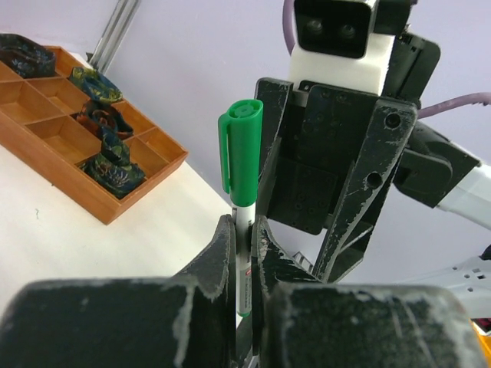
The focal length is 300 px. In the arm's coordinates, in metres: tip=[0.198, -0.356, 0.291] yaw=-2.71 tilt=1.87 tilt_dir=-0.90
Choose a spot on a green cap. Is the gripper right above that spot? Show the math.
Green cap: at (241, 124)
Going straight down, the gripper lands: below the image
Gap right in the image ≈ -0.036 m
Gap up in the image ≈ -0.031 m (measured parallel to the ground, though from here the point appears above the landing spot)
Image right, in the arm's axes = (cos(yaw), sin(yaw)) = (cos(-2.71), sin(-2.71)) = (-0.908, -0.418)
Image up, in the arm's axes = (-sin(yaw), cos(yaw)) = (0.418, -0.908)
Move = gap right × image right + gap up × image up = -0.036 × (-0.908, -0.418) + (-0.031) × (0.418, -0.908) = (0.020, 0.043) m
Target = tip + move = (0.198, -0.356) + (0.020, 0.043) = (0.218, -0.313) m
Distance to move = √(0.020² + 0.043²) = 0.047 m
Lined up (within 0.02 m)? 0.047 ≥ 0.02, so no
